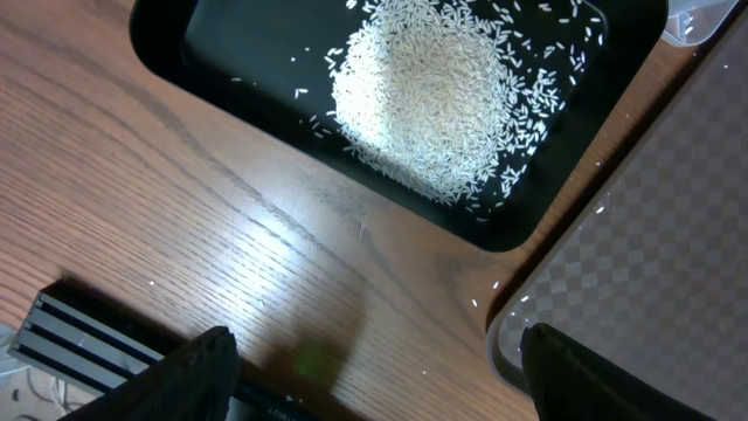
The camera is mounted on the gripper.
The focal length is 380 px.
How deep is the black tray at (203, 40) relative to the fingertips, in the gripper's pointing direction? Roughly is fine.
20 centimetres
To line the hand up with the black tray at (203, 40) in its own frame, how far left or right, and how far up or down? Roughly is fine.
11 centimetres left, 6 centimetres up
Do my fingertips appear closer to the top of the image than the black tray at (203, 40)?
no
